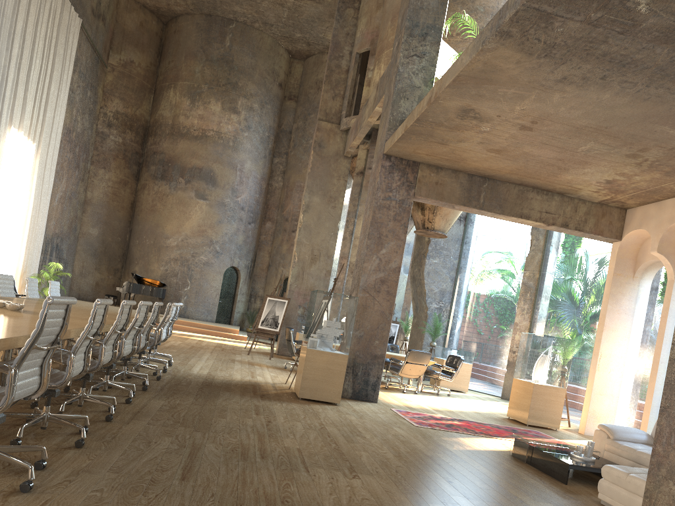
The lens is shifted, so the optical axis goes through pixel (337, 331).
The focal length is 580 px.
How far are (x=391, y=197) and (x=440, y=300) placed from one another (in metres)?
7.30

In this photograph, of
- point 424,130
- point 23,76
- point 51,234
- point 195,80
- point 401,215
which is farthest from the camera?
point 195,80

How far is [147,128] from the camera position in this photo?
22.9 m

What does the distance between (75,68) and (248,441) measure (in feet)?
57.0

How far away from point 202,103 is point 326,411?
17614 millimetres

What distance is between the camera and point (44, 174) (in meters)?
16.4

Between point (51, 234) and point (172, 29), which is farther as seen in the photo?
point (172, 29)

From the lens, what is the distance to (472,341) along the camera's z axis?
33.1 meters

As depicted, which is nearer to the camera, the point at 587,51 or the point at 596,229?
the point at 587,51

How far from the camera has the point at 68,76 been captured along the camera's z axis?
17.0m

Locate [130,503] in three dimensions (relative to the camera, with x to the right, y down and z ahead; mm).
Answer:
(-1100, 918, 3083)

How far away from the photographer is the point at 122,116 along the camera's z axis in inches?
853

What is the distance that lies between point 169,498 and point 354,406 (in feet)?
17.0

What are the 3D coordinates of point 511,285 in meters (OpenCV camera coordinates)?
(10.05, -2.64, 33.52)

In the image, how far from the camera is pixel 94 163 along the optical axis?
21.2 meters

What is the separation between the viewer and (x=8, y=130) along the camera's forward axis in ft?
45.1

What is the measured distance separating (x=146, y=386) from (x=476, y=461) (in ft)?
12.2

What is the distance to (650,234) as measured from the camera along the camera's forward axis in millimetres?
9002

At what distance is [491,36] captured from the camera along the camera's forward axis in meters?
5.09

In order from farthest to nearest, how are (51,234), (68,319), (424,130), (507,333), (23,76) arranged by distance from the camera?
(507,333) > (51,234) > (23,76) > (424,130) > (68,319)

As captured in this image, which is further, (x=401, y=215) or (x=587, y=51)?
(x=401, y=215)

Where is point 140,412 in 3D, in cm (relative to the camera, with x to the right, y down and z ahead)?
(-184, 76, 541)

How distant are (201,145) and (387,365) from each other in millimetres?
13752
